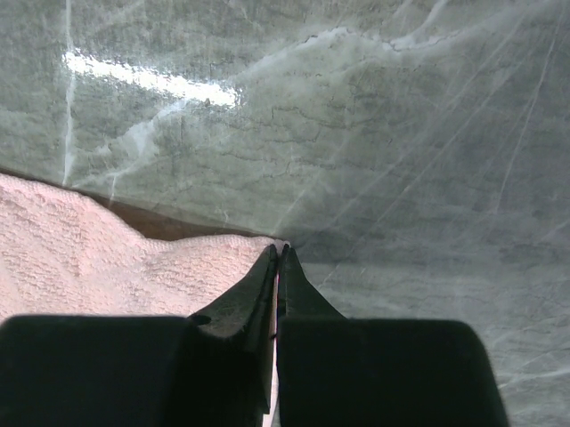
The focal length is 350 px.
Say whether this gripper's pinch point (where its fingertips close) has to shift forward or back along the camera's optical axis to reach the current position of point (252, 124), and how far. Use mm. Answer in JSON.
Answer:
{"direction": "back", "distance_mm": 31}

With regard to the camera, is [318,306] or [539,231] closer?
[318,306]

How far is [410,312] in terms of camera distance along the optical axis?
16.3 centimetres

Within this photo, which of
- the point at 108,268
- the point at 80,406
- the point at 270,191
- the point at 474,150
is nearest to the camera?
the point at 80,406

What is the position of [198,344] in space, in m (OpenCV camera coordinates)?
(-0.011, 0.015, 0.039)

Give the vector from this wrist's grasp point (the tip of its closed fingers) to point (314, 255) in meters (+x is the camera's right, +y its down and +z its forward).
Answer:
(0.015, 0.000, 0.001)

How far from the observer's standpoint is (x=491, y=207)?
0.123 meters

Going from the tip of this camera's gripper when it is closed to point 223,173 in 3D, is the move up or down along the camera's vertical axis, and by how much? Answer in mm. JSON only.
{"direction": "up", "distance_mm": 33}

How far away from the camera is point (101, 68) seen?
0.373 ft

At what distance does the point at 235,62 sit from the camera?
0.348 feet

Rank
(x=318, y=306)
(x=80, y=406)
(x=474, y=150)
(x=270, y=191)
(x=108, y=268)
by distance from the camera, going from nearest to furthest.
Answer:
(x=80, y=406) → (x=318, y=306) → (x=474, y=150) → (x=270, y=191) → (x=108, y=268)

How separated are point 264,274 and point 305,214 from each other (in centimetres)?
3.7

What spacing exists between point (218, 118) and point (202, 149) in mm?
15

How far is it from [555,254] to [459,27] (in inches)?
3.71

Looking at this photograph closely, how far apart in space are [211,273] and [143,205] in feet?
0.142

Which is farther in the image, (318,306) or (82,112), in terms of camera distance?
(82,112)

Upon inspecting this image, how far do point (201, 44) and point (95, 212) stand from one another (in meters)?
0.091

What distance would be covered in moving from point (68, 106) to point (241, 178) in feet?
0.219

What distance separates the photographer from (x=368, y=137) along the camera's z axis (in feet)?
0.375

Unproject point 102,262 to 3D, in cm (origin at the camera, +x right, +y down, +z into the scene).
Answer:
(-9.3, 2.5, 17.0)

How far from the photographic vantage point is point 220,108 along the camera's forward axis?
0.116 m

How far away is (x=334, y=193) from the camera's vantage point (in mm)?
129

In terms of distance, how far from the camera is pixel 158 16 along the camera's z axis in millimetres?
101

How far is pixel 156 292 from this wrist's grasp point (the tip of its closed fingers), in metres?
0.073

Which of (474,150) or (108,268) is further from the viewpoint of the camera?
(108,268)

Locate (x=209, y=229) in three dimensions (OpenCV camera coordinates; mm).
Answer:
(-35, 8, 150)

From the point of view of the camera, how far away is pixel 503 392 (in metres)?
0.192
